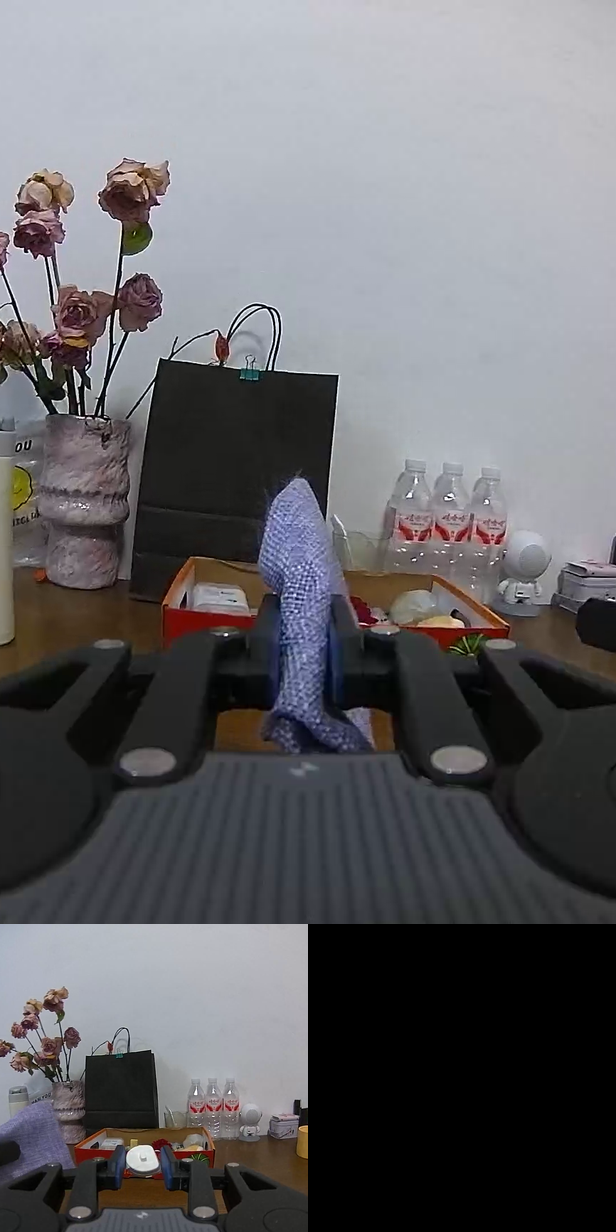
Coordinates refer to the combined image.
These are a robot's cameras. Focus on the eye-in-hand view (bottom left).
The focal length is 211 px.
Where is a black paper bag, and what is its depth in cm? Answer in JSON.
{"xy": [120, 1089], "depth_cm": 70.1}
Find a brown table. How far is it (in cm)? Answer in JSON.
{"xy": [276, 1161], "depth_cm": 46.1}
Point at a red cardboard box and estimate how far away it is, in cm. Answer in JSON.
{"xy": [85, 1153], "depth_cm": 46.6}
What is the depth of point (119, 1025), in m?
0.784
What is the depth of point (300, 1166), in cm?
39.8
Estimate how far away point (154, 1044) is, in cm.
76.8
